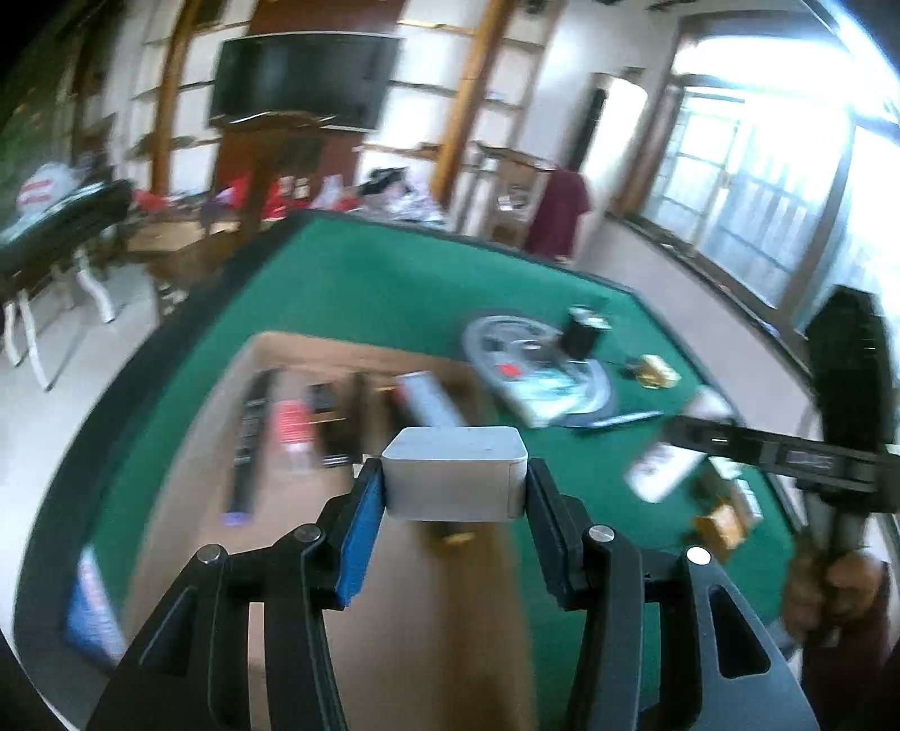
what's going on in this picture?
a black two-fingered gripper is holding a small white block above a shallow brown box on a green-topped table, in a room with a tv and big windows.
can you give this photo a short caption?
gripper holding a white block over a table
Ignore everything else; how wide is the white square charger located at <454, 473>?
around 4.6 cm
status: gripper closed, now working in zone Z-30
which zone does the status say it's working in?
zone Z-30
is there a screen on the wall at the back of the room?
yes, there's a big dark screen on the back wall.
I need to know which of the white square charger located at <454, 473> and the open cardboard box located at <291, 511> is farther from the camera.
the open cardboard box
